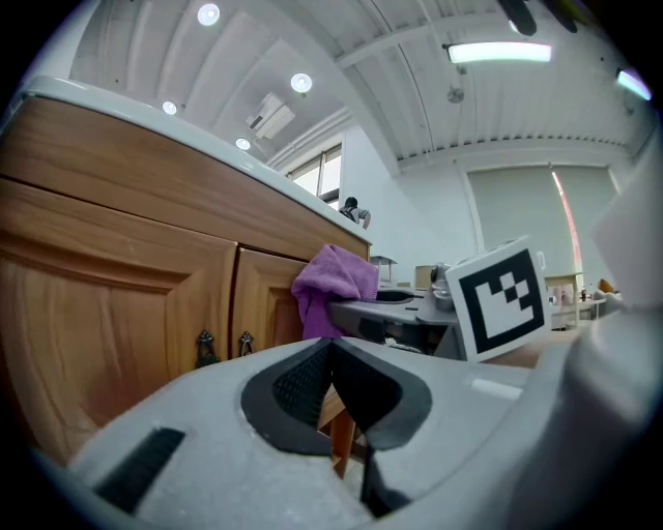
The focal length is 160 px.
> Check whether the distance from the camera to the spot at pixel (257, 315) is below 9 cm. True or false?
false
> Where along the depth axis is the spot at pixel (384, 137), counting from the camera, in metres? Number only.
2.000
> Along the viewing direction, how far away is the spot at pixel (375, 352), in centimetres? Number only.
8.3
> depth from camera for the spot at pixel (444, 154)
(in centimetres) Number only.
203.9
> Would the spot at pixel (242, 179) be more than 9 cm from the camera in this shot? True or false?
true
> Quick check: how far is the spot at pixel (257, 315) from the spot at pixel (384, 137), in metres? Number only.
2.888
